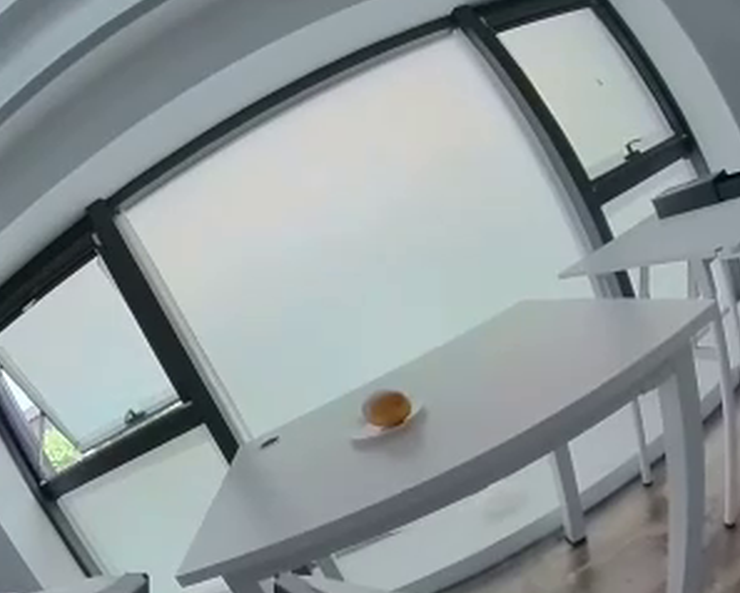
Input: What is the distance between the camera and the point at (x=310, y=541) (m)? Round it. Format: JSON
Output: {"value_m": 0.43}
Input: Going by depth from the camera, is the point at (x=257, y=419) the nearer one relative to the bun at (x=389, y=409)? Format: JSON
Output: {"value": false}
Input: If I'm looking through this camera, how far away is the point at (x=16, y=215) (m)? Round it. Format: JSON
Output: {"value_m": 0.88}
